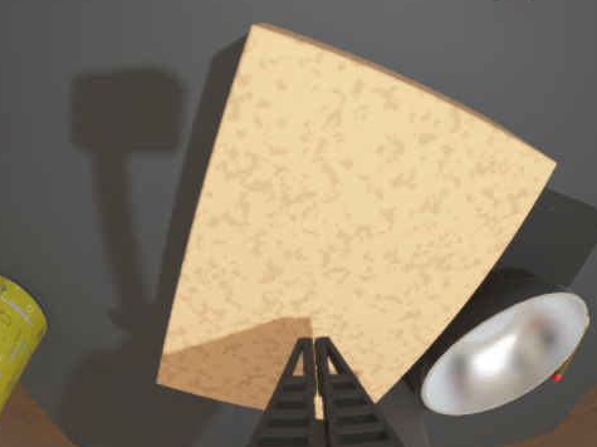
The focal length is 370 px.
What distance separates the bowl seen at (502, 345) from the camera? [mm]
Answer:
268 mm
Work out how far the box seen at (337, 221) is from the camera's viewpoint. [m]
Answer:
0.127 m
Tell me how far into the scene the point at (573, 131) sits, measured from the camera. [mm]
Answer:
181 mm
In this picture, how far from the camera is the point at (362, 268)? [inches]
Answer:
5.4 in
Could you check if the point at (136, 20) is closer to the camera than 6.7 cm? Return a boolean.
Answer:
false
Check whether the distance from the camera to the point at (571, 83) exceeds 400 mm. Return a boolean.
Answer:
false
